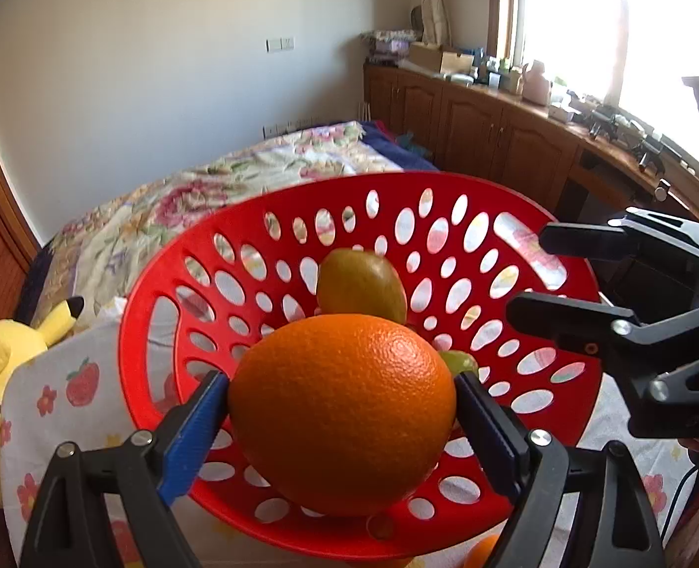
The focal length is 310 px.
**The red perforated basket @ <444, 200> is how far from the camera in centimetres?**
21.7

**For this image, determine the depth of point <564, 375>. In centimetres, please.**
12.2

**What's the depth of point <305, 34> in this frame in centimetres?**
141.5

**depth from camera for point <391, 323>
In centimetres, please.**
10.8

